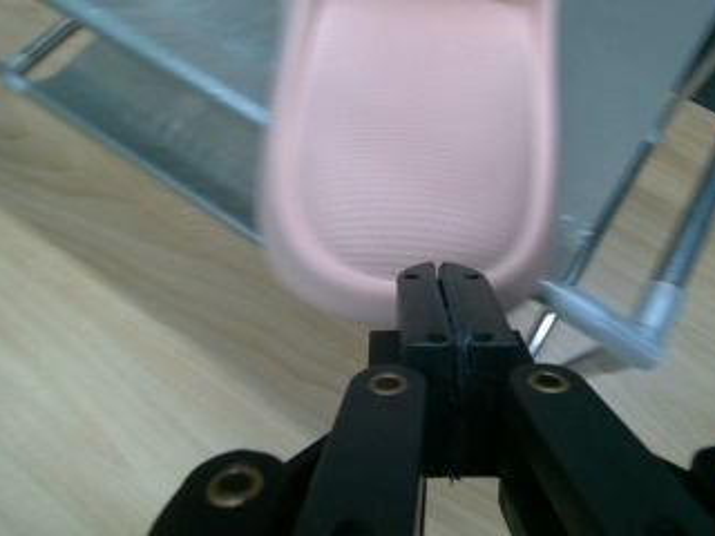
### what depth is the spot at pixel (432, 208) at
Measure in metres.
0.116 m

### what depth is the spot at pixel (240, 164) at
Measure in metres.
0.393 m

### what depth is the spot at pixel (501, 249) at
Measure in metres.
0.109 m

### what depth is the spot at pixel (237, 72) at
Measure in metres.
0.184 m

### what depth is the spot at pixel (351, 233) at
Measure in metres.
0.125 m

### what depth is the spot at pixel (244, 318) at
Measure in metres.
0.350 m

